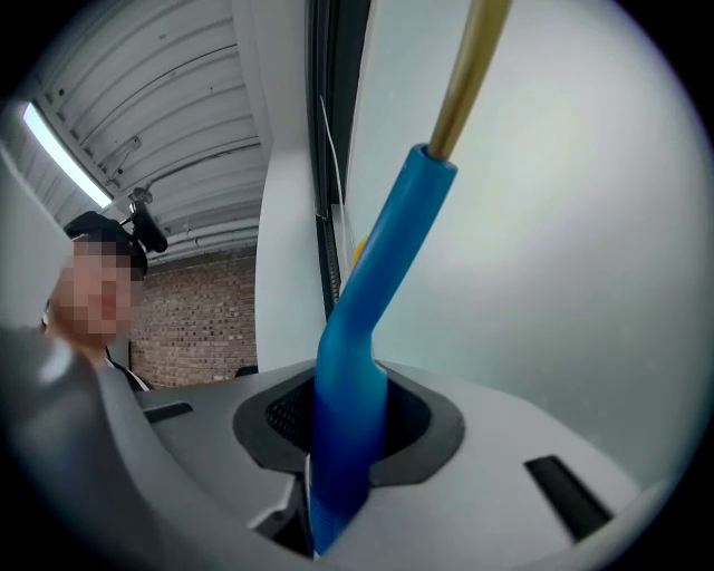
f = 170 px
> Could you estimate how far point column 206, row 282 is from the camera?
The range from the camera to point column 206, row 282 is 1.532 m.
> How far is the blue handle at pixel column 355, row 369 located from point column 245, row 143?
As the crow flies, the blue handle at pixel column 355, row 369 to point column 245, row 143 is 1.697 m.
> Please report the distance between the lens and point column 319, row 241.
In this image, the depth of point column 319, row 241 is roughly 0.580 m.
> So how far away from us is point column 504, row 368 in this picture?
The camera is separated from point column 504, row 368 by 0.092 m.
